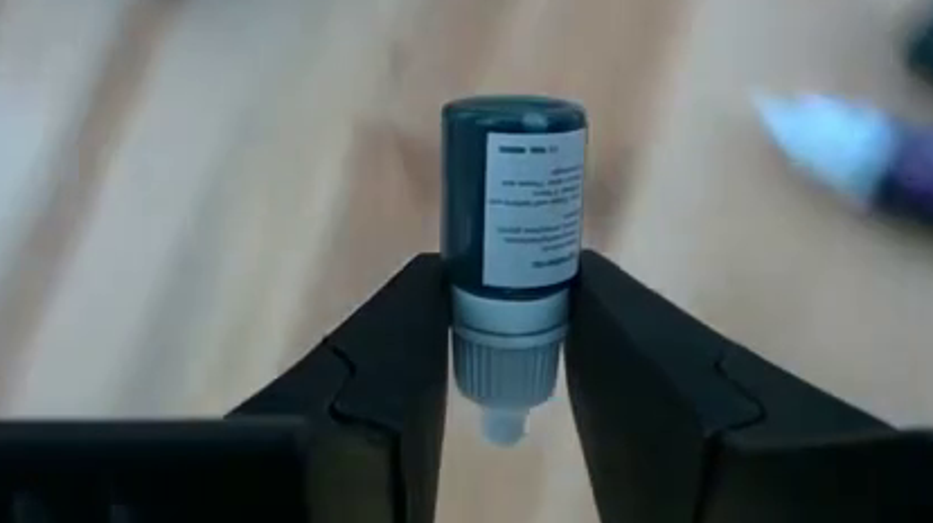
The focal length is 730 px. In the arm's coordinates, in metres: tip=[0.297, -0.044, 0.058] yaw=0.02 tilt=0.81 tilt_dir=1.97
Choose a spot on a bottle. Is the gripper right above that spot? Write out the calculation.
Bottle: at (517, 138)
Going straight down, the gripper lands at: (511, 287)
Error right in the picture ≈ 0.009 m
Error up in the picture ≈ 0.012 m
Picture right, in the arm's axes = (cos(yaw), sin(yaw)) = (cos(0.02), sin(0.02)) = (1.000, 0.020)
Picture up, in the arm's axes = (-sin(yaw), cos(yaw)) = (-0.020, 1.000)
Move = error right * picture right + error up * picture up = 0.009 * (1.000, 0.020) + 0.012 * (-0.020, 1.000) = (0.009, 0.012) m
New position = tip + move = (0.297, -0.044) + (0.009, 0.012) = (0.306, -0.032) m
Distance to move = sqrt(0.009^2 + 0.012^2) = 0.015 m
Lined up (within 0.02 m)? 0.015 < 0.02, so yes
